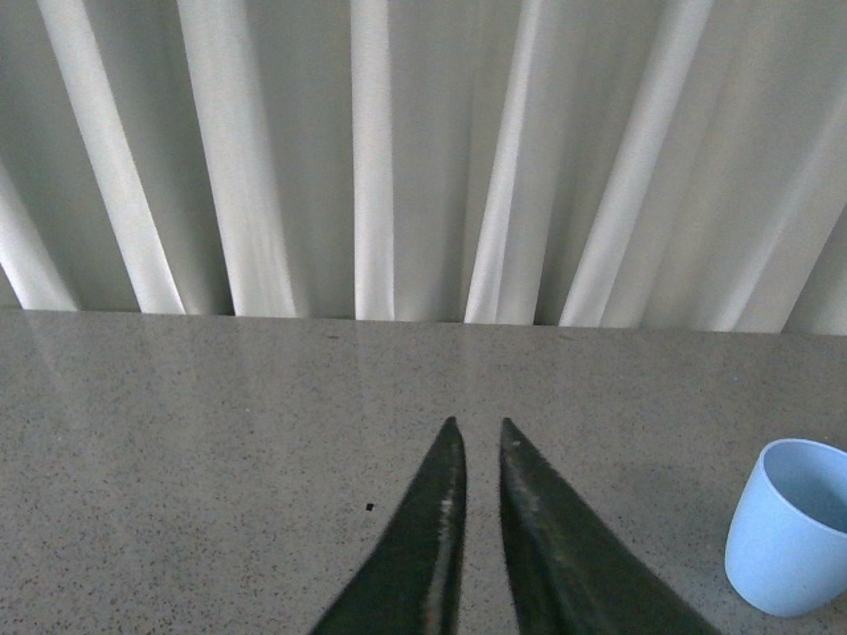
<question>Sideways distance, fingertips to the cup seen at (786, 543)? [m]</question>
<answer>0.209 meters right</answer>
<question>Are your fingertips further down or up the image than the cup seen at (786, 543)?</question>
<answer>Up</answer>
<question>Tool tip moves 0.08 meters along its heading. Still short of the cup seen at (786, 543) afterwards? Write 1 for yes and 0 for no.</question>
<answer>1</answer>
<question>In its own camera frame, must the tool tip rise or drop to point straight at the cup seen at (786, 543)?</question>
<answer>Down</answer>
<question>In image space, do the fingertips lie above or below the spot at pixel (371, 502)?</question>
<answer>Above</answer>
